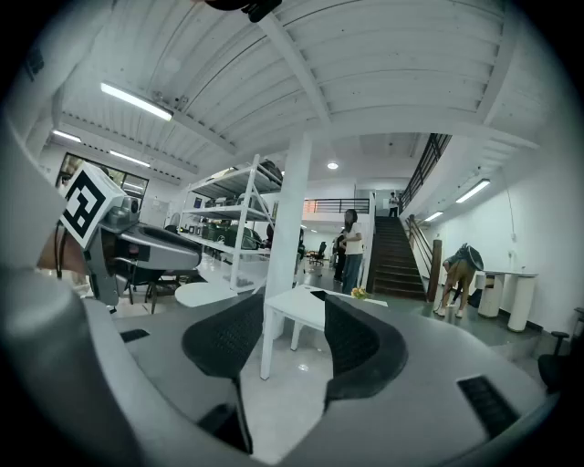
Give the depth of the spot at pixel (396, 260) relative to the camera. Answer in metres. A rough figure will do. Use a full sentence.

The distance from the camera to the spot at pixel (396, 260) is 3.24 m.

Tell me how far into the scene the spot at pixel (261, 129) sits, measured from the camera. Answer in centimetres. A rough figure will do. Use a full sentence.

The estimated depth of the spot at pixel (261, 129) from the camera is 197 cm.

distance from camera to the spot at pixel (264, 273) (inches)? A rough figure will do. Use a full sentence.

Looking through the camera, the spot at pixel (264, 273) is about 62 in away.

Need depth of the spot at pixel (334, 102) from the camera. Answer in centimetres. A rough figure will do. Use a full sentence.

The estimated depth of the spot at pixel (334, 102) from the camera is 133 cm.

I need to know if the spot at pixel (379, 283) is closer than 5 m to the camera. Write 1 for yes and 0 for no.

1

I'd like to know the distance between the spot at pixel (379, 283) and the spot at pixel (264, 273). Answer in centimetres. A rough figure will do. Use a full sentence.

The spot at pixel (379, 283) and the spot at pixel (264, 273) sit about 272 cm from each other.

